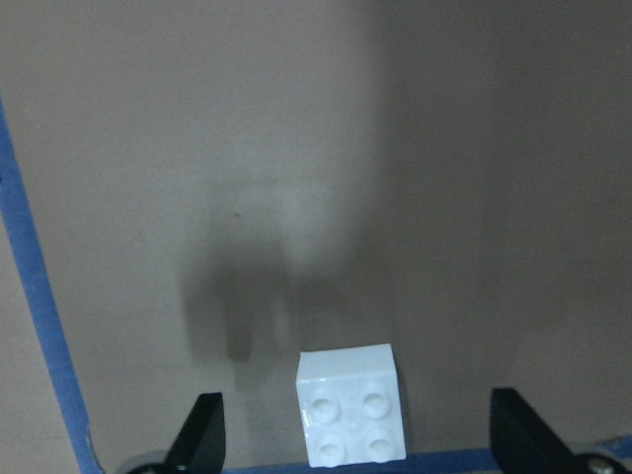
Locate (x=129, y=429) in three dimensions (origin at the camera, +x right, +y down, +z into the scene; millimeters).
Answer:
(-72, 72, 174)

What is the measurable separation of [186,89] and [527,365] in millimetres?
149

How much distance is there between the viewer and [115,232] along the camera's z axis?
0.156 m

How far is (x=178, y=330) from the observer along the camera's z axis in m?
0.164

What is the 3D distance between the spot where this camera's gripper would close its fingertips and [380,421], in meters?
0.015

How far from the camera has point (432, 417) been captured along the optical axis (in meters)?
0.168

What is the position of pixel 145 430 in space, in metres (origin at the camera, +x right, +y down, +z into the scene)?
(-0.066, 0.073, 0.174)

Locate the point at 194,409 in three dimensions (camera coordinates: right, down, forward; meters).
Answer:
(-0.036, 0.050, 0.134)

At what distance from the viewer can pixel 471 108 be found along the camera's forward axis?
0.467 ft

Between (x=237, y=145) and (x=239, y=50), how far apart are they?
2.9 cm

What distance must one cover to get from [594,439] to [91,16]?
224 mm

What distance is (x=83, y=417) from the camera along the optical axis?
0.173m

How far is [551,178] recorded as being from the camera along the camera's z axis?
0.146 meters

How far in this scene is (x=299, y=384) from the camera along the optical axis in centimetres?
14.7

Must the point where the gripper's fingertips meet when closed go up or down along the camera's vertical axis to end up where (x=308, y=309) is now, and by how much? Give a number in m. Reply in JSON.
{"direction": "up", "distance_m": 0.033}

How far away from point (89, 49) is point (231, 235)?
73mm

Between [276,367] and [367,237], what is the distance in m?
0.058

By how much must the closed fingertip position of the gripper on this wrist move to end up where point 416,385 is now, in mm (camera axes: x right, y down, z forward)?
(23, -4, 5)

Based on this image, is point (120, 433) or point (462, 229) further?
point (120, 433)

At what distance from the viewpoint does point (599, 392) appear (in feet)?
0.534

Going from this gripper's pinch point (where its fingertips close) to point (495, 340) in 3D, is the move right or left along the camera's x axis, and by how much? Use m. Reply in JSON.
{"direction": "right", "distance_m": 0.049}

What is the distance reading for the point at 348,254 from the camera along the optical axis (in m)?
0.155

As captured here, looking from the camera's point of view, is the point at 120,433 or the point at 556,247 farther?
the point at 120,433

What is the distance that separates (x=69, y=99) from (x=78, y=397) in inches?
4.25
